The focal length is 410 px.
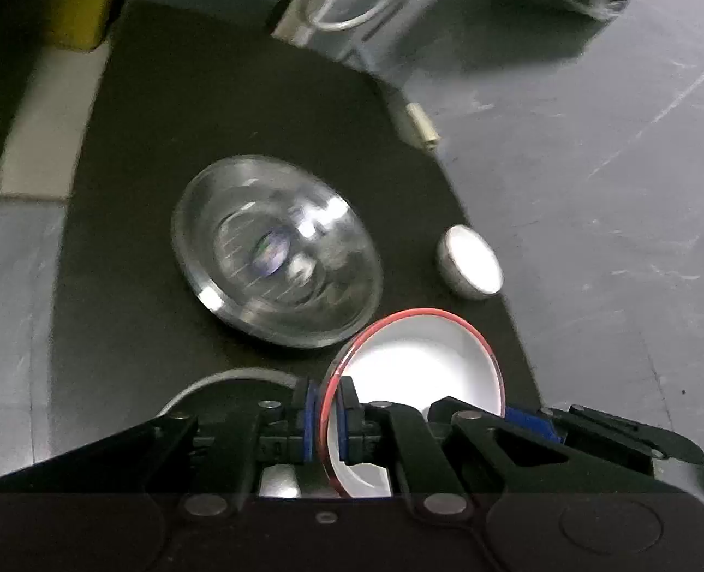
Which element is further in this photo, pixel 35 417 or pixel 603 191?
pixel 35 417

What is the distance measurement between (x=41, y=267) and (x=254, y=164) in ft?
3.000

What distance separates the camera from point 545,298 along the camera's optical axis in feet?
1.552

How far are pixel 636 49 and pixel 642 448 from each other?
1.553ft

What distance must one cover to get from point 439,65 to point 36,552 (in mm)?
742

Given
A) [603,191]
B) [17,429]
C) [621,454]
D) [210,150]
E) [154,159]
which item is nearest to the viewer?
[621,454]

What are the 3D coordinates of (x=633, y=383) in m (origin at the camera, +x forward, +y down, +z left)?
(0.370, 0.108, -0.316)

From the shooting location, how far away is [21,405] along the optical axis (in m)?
0.673

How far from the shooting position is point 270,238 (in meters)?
0.323

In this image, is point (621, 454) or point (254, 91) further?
point (254, 91)

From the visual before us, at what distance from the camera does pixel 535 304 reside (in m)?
0.483

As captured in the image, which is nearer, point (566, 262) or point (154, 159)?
point (154, 159)

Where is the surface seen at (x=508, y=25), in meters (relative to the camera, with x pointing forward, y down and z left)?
(0.503, -0.397, -0.245)

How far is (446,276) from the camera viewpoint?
0.433 m

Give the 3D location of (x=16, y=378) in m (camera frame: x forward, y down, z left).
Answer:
(0.692, 0.213, 0.772)

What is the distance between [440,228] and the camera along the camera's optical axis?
19.93 inches

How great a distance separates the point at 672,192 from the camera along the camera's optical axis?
0.341 metres

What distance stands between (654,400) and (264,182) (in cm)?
45.8

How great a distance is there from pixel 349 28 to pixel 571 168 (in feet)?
1.757

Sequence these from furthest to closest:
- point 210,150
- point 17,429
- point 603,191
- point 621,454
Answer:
1. point 17,429
2. point 603,191
3. point 210,150
4. point 621,454

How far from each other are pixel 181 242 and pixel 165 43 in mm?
322

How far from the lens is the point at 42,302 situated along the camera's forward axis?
81.8 cm

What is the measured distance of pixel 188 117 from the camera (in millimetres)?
351
